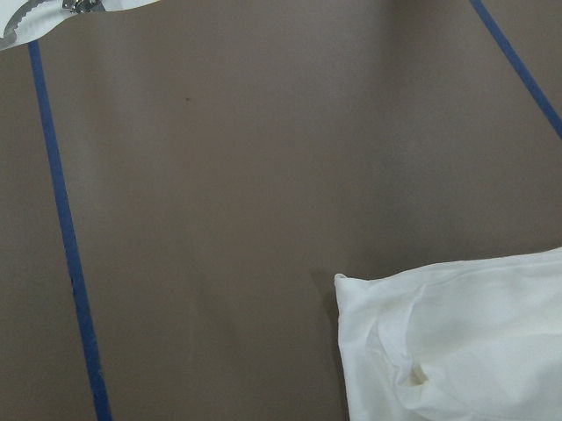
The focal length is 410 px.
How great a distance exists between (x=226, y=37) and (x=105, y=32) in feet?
0.374

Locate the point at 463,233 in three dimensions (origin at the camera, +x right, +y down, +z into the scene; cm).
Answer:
(13.4, 1.5, 30.2)

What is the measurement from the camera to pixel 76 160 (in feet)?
1.121

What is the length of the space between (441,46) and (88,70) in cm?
31.5

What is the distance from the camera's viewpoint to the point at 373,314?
28.4cm

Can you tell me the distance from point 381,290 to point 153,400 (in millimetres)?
175

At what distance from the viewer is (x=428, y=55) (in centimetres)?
35.4

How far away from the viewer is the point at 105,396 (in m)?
0.282

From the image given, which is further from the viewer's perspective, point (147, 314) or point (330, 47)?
point (330, 47)

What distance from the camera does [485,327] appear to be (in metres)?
0.275

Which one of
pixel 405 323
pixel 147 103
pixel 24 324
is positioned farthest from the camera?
pixel 147 103

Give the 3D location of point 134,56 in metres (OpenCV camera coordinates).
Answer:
(-0.133, -0.143, 0.371)

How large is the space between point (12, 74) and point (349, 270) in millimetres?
351

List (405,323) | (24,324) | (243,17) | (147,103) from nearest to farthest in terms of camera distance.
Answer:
(405,323), (24,324), (147,103), (243,17)

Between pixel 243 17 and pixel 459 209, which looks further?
pixel 243 17

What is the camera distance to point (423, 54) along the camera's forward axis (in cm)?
35.4

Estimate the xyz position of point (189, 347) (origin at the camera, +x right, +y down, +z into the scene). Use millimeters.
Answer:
(-65, 95, 289)

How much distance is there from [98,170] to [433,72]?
29.3 centimetres

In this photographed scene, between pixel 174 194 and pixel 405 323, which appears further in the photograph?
pixel 174 194

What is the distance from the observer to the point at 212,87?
0.357 meters

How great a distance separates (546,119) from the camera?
328 mm

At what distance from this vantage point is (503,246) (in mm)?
297

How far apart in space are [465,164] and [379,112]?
8.0 cm
